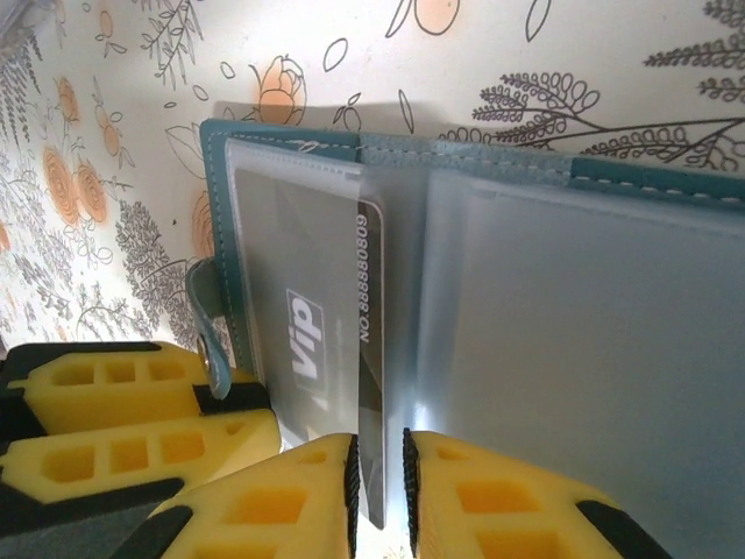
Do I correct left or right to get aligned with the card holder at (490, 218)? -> right
